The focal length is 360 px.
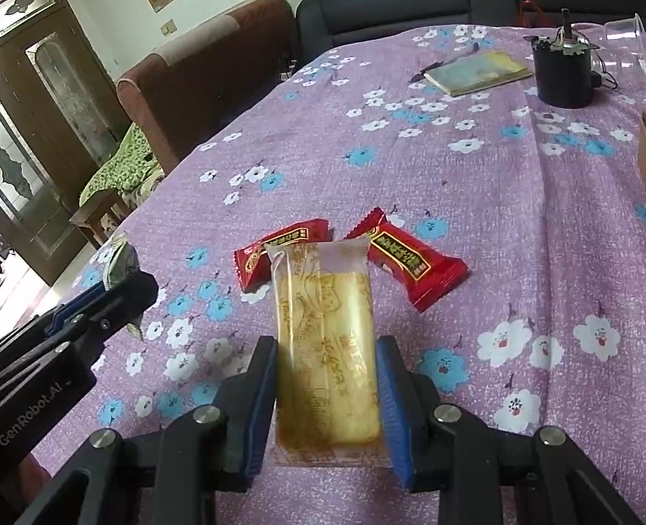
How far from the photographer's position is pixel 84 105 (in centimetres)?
240.1

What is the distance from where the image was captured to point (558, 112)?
0.785 ft

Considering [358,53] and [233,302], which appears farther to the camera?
[358,53]

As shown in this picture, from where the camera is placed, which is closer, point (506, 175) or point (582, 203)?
point (582, 203)

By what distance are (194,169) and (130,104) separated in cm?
106.9

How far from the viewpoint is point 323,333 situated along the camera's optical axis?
0.400ft

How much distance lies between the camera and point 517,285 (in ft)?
0.512

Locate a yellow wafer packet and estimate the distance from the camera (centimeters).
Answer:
[327, 356], 11.8 centimeters

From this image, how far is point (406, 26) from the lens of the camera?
1.146m

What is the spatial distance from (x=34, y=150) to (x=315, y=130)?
303.2 centimetres

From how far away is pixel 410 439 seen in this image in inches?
2.75

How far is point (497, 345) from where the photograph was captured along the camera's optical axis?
0.143 m

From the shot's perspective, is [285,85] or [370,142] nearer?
[370,142]

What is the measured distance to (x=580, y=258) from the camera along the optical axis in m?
0.148

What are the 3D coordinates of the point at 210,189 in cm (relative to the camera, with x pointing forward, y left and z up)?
(35.5, 11.8, 7.6)

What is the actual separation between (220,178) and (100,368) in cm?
22.7

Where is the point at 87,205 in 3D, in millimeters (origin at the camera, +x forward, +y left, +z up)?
(1727, 1377, 326)

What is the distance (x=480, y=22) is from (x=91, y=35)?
10.485 ft
